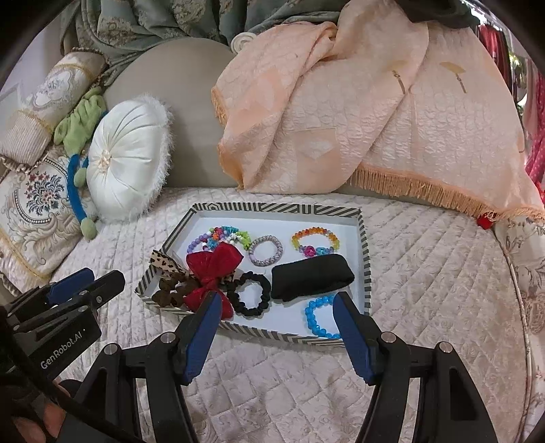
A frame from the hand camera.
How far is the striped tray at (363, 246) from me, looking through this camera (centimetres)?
approximately 29.5 centimetres
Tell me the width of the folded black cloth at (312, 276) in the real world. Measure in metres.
approximately 0.049 metres
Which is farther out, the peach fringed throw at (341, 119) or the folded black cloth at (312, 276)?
the peach fringed throw
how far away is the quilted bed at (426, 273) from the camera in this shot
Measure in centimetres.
approximately 26.7 centimetres
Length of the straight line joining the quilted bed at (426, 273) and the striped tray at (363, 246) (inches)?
approximately 4.7 inches
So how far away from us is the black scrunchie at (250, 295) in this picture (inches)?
approximately 11.3 inches
